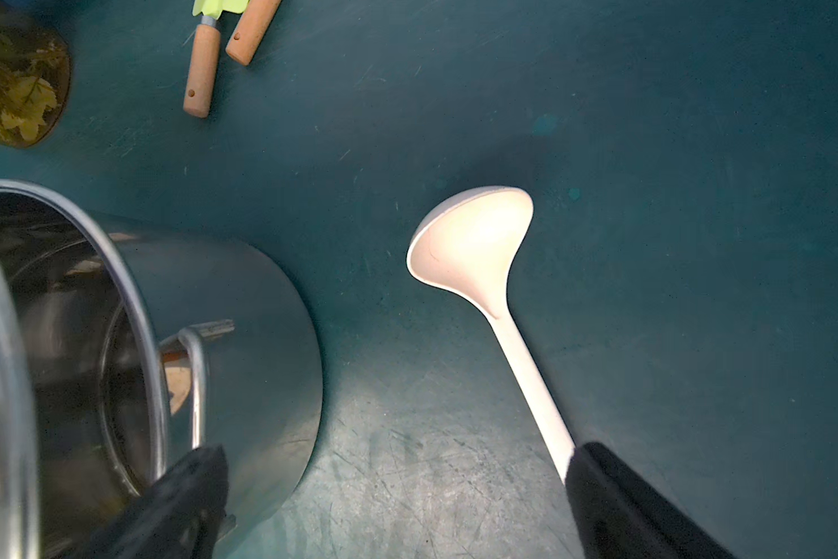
Would the long cream-beige plastic ladle remain out ahead of the end effector after it moves 4 inches forward? Yes or no?
=> yes
How far is the long cream-beige plastic ladle laterally from where the fingertips are?
=> right by 2.2 inches
